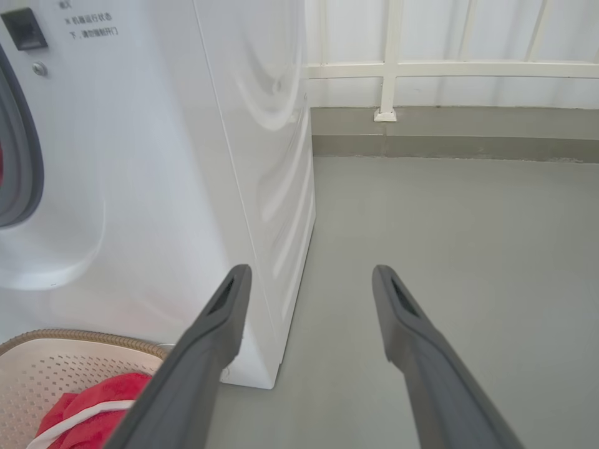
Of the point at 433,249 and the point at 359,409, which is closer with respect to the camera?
the point at 359,409

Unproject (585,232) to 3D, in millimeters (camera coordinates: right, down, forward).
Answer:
(628, 17, 650)

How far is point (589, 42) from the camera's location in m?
0.813

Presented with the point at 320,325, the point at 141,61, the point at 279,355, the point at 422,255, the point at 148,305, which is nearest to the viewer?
the point at 141,61

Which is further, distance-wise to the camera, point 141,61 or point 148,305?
point 148,305

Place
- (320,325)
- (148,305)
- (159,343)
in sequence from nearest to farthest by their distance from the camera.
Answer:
(148,305), (159,343), (320,325)

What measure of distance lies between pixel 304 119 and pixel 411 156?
529mm

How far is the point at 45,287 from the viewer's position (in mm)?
324

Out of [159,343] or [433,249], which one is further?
[433,249]

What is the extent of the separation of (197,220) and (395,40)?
82.4cm

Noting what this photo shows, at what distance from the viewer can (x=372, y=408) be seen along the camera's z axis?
1.363 ft

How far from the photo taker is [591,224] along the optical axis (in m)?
0.666

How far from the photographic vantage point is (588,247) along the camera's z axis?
0.615m

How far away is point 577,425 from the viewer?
0.378m

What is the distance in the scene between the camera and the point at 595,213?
0.696 meters

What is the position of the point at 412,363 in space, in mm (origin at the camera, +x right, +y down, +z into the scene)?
(27, 33, 72)

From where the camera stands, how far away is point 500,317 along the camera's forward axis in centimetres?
51.0

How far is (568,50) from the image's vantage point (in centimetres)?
83.5

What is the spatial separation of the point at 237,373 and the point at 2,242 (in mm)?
306

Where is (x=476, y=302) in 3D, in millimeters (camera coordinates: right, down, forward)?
(314, 140, 540)

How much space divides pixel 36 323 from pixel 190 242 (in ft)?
1.095

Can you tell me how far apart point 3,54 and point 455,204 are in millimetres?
817

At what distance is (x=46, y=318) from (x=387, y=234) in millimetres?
618
